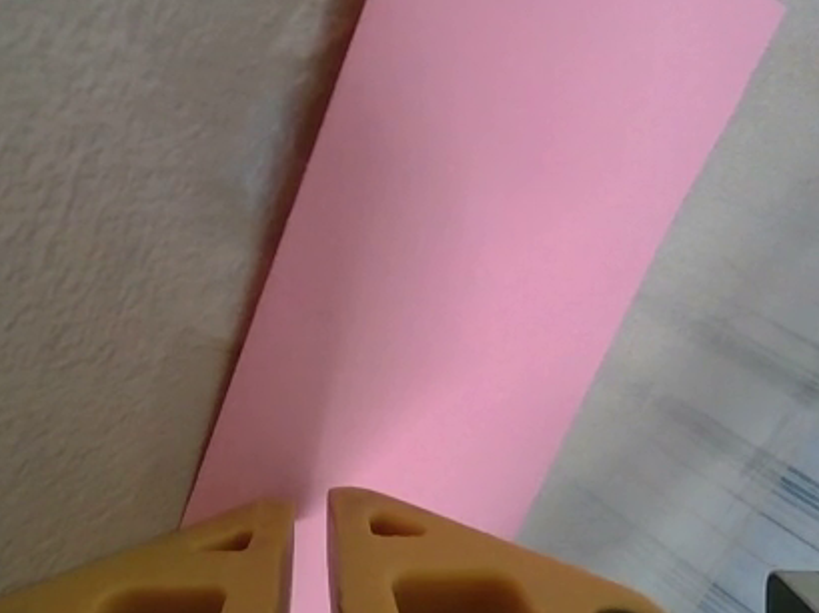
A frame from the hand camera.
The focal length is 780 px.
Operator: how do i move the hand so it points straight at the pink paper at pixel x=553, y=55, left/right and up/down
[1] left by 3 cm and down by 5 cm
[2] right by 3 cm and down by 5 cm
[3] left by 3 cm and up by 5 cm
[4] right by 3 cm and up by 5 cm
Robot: [4] right by 3 cm and up by 5 cm
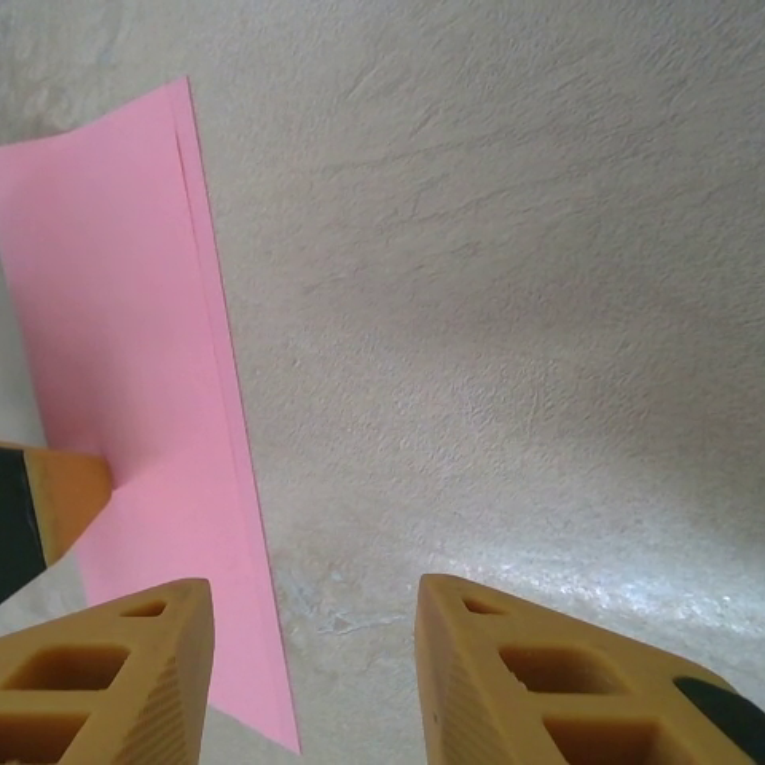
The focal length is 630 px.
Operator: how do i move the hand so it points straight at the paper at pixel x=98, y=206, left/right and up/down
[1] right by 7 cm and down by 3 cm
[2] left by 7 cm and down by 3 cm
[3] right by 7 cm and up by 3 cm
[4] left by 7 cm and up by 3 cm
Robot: [4] left by 7 cm and up by 3 cm
